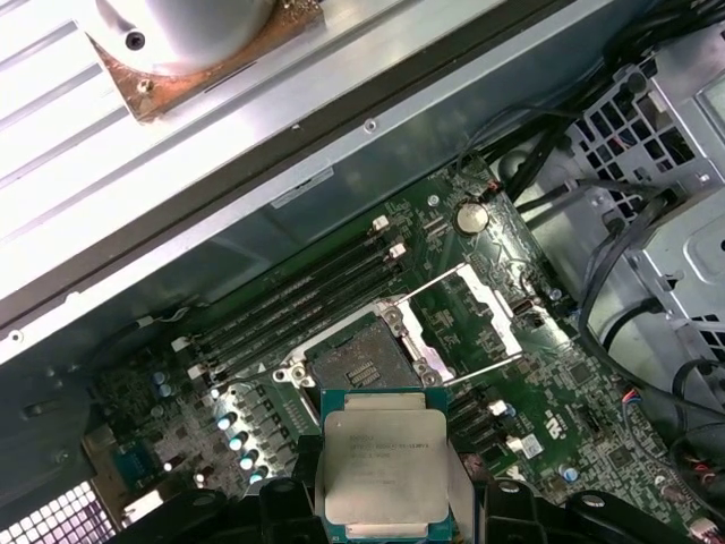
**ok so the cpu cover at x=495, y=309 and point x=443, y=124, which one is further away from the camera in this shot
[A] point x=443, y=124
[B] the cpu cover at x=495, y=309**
[B] the cpu cover at x=495, y=309

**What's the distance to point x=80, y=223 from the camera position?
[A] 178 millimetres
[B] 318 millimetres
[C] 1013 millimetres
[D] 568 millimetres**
[B] 318 millimetres

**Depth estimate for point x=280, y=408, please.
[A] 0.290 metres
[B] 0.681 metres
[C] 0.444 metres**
[A] 0.290 metres

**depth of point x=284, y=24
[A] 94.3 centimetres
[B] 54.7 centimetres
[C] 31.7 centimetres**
[C] 31.7 centimetres

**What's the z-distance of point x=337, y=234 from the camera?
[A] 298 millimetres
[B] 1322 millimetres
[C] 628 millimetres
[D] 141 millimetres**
[A] 298 millimetres

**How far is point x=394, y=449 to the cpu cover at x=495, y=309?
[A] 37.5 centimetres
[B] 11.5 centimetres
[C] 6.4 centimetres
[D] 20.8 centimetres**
[B] 11.5 centimetres

